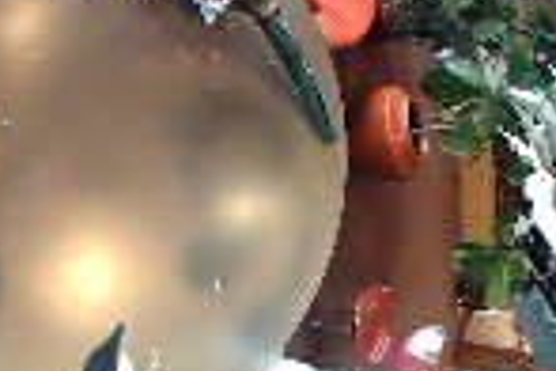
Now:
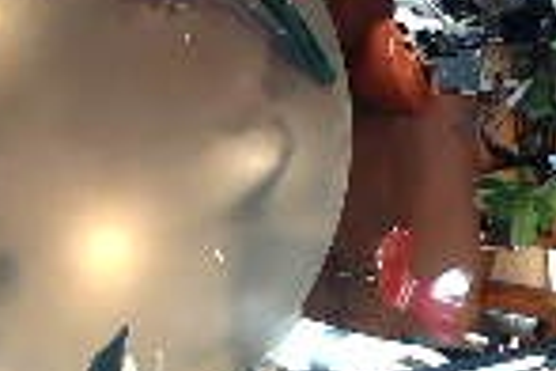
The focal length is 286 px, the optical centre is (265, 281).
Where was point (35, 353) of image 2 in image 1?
[28, 353]
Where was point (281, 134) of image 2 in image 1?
[283, 184]
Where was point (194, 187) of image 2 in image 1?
[201, 220]
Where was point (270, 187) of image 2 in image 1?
[268, 230]
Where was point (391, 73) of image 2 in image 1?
[385, 137]
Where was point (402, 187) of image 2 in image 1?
[384, 246]
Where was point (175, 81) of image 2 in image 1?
[198, 122]
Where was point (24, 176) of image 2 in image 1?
[50, 180]
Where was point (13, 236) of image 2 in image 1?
[28, 234]
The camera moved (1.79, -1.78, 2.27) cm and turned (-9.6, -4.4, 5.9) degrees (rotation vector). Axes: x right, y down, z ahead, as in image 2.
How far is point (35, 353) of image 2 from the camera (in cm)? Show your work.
Same point in image 1: (28, 353)
Lens distortion: too large to triangulate
Depth: about 22.4 cm
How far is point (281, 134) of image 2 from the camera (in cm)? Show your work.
Same point in image 1: (283, 184)
Lens distortion: too large to triangulate
Depth: about 38.5 cm
